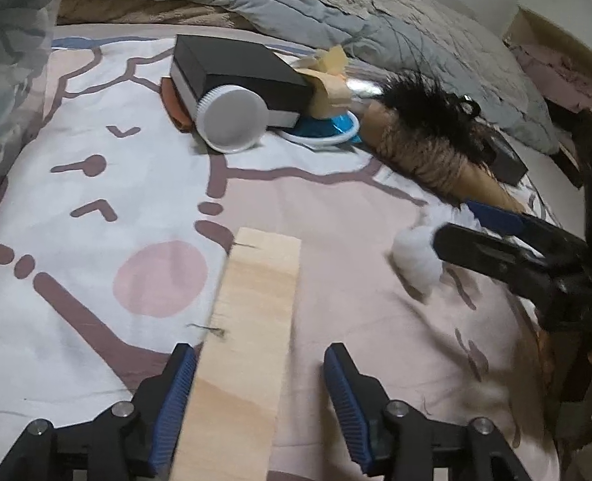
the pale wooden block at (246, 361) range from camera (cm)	10.4
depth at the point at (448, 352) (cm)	15.2
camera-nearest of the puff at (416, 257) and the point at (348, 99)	puff at (416, 257)
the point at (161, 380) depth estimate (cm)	8.3
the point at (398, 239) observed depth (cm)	18.6
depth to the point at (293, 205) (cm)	19.1
